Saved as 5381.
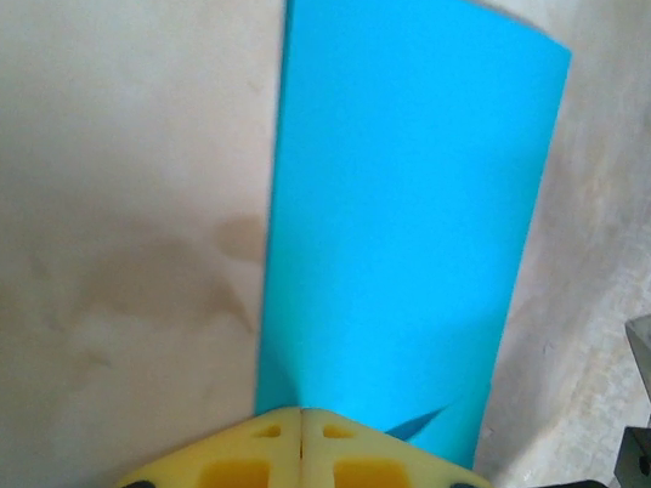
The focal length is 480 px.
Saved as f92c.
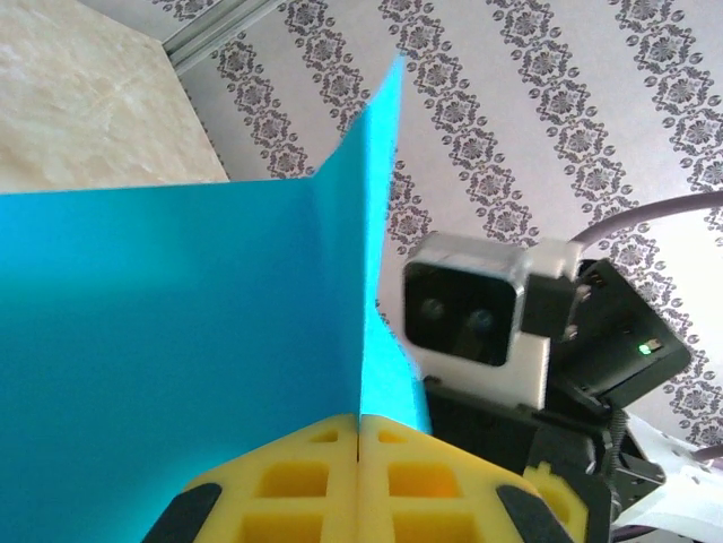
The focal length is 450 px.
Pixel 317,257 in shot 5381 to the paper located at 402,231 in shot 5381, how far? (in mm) 26 millimetres
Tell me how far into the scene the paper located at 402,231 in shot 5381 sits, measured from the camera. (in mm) 105 millimetres
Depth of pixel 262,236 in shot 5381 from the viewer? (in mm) 77 millimetres
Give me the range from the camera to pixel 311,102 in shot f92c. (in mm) 691 millimetres
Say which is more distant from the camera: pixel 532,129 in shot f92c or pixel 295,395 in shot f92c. Pixel 532,129 in shot f92c
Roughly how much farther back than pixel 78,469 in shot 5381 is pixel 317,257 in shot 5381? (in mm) 26 millimetres
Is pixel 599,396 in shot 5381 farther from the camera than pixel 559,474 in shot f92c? Yes
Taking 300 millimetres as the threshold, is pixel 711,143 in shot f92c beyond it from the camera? Yes
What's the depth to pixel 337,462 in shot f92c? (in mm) 72 millimetres
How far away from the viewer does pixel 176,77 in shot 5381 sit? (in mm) 61 millimetres
